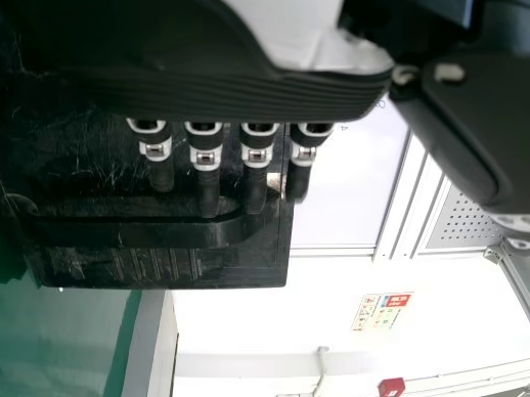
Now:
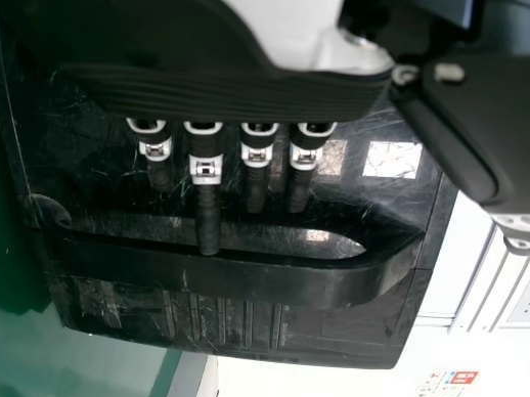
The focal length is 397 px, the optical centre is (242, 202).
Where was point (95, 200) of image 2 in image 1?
[54, 192]
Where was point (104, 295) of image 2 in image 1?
[69, 256]
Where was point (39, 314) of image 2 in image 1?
[18, 281]
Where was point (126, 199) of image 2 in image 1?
[75, 188]
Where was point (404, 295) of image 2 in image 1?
[277, 232]
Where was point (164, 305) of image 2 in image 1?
[113, 257]
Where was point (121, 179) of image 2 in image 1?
[69, 177]
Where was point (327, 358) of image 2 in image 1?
[234, 283]
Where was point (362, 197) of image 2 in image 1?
[231, 170]
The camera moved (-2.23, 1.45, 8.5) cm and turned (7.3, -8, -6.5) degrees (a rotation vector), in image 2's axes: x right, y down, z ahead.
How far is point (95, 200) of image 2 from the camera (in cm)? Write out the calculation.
Same point in image 1: (54, 192)
Lens distortion: too large to triangulate
Depth ≈ 18.1 cm
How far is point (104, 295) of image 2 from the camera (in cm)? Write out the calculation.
Same point in image 1: (69, 256)
Lens distortion: too large to triangulate
Depth ≈ 21.5 cm
